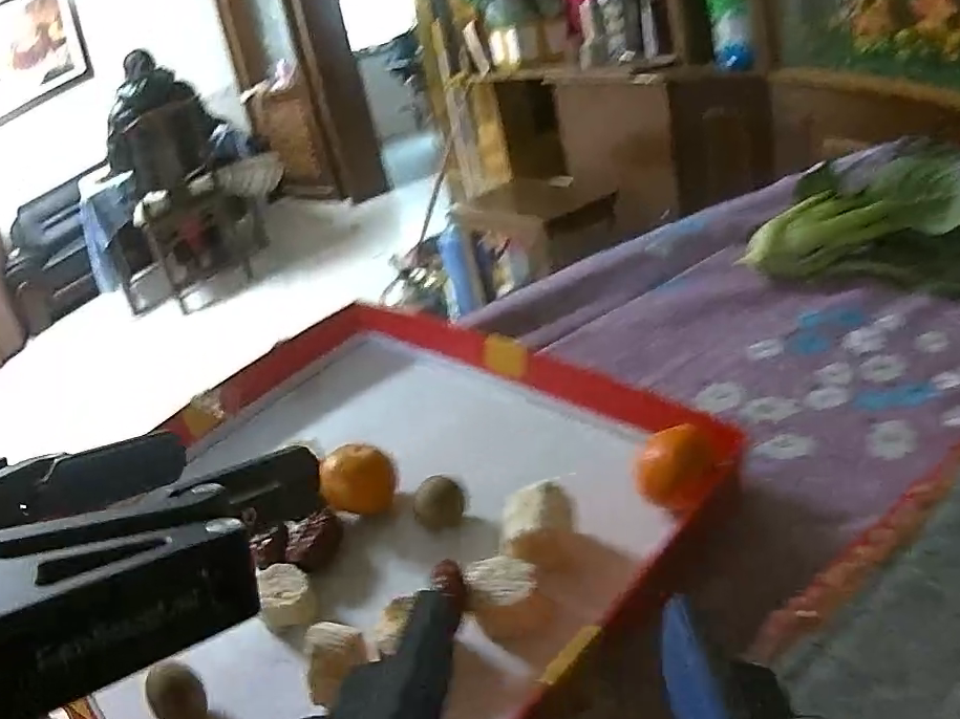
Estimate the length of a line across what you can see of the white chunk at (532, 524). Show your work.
True size ≈ 2.6 cm
Edge pixels: (502, 524), (574, 524)
Size in pixels = 574 - 502 = 72 px
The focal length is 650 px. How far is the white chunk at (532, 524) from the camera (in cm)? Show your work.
Depth = focal length * true size / size in pixels = 650 * 2.6 / 72 = 23.5 cm
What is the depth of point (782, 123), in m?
1.337
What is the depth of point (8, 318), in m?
2.928
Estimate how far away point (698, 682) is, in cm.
9.3
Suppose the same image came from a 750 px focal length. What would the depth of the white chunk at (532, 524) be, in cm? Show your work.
Depth = focal length * true size / size in pixels = 750 * 2.6 / 72 = 27.1 cm
